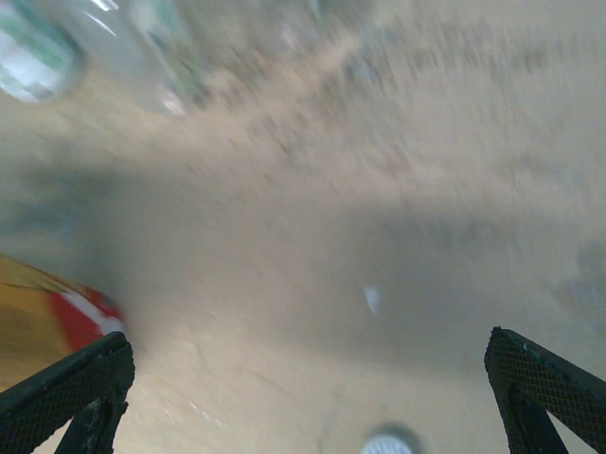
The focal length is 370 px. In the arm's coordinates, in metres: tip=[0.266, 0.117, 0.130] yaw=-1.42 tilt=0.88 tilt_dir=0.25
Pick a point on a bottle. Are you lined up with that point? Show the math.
Bottle: at (41, 61)
Spot straight below the gripper: (337, 365)
Error right in the picture ≈ -0.225 m
Error up in the picture ≈ 0.225 m
Picture right, in the arm's axes = (cos(yaw), sin(yaw)) = (cos(-1.42), sin(-1.42)) = (0.150, -0.989)
Picture up, in the arm's axes = (-sin(yaw), cos(yaw)) = (0.989, 0.150)
Move = error right * picture right + error up * picture up = -0.225 * (0.150, -0.989) + 0.225 * (0.989, 0.150) = (0.189, 0.256) m
New position = tip + move = (0.266, 0.117) + (0.189, 0.256) = (0.455, 0.373) m
Distance to move = sqrt(0.189^2 + 0.256^2) = 0.318 m
Lined up (within 0.02 m)? 0.318 >= 0.02, so no
